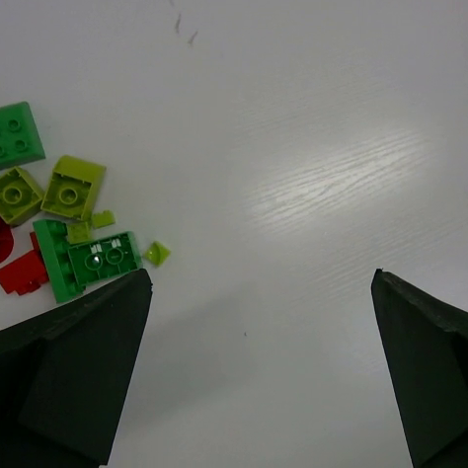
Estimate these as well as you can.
1. Tell me how far into the scene the lime brick near [13, 194] sits, measured from the camera.
29.6 cm.
2. What's the red lego brick near [22, 275]'s width?
3.2 cm.
3. Depth reading at the red lego brick near [22, 275]?
27.9 cm.
